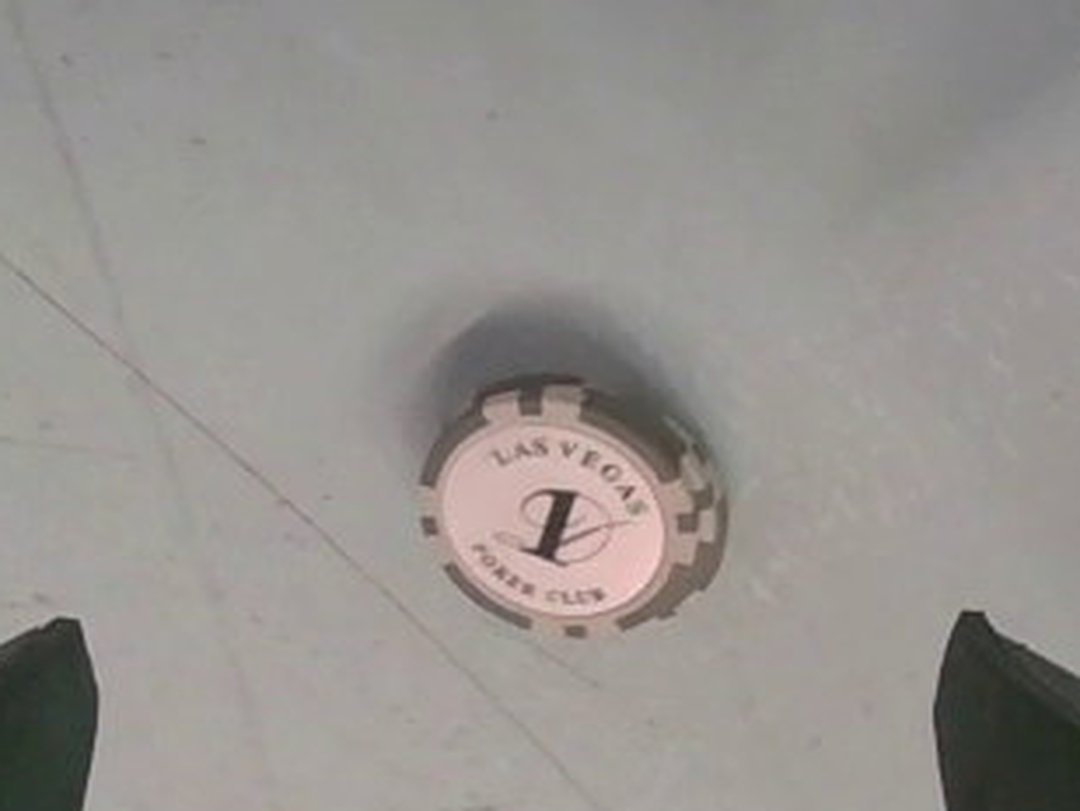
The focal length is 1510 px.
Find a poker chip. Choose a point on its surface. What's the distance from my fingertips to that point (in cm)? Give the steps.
Where the fingertips would meet: at (510, 671), depth ≈ 14.9 cm
Poker chip: at (571, 484), depth ≈ 20.9 cm
Ahead = object depth - fingertip depth = 20.9 - 14.9 = 6.0 cm
Right of the fingertips ≈ 0.8 cm
Down from the fingertips ≈ -1.9 cm
Total distance = sqrt(ahead^2 + right^2 + down^2) = sqrt(6.0^2 + 0.8^2 + (-1.9)^2) = 6.3 cm
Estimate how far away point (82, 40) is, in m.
0.205
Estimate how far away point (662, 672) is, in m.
0.237
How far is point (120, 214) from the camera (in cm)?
21.8
